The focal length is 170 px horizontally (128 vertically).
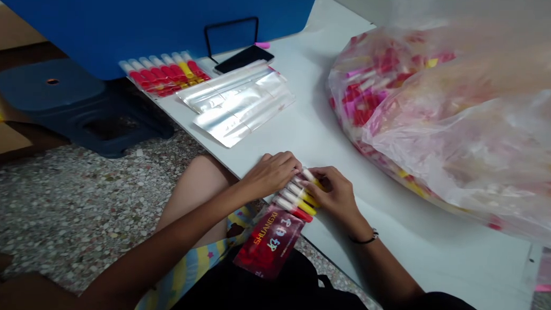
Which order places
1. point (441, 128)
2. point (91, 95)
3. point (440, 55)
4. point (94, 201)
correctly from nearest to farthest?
point (441, 128), point (440, 55), point (91, 95), point (94, 201)

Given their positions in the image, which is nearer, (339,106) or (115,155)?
(339,106)

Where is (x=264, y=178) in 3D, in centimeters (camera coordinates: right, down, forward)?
(-1.8, 5.1, 27.6)

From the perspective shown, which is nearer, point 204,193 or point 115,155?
point 204,193

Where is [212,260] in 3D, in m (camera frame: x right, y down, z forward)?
(-0.106, 0.235, 0.288)

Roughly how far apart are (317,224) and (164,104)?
1.432 ft

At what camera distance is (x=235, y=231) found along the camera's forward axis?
35.1 centimetres

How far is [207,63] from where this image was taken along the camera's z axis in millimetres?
399

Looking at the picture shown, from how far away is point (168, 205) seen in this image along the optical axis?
32.2 cm

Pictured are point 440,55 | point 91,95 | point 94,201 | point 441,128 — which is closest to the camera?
point 441,128

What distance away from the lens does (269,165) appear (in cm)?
28.8

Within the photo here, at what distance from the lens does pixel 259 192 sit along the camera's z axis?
27.0cm

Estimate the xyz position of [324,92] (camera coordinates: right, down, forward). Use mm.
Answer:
(133, -224, 446)

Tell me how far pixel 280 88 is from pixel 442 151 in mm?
343

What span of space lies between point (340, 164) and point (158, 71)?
1.446 feet

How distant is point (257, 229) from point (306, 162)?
0.19m

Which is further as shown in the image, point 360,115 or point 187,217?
point 360,115

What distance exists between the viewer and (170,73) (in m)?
0.31

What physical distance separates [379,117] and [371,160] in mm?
140

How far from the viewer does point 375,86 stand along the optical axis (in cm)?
31.0

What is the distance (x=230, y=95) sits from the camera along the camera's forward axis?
1.126ft

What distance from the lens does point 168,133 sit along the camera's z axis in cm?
92.8

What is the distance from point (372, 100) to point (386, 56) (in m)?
0.13
